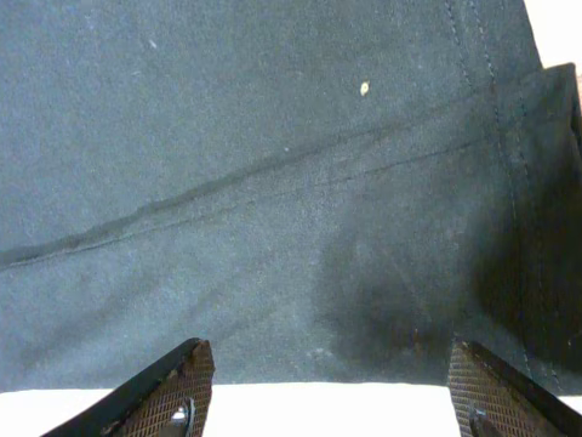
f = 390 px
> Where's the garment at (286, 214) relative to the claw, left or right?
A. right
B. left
B
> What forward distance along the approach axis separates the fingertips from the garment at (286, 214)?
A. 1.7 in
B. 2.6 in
B
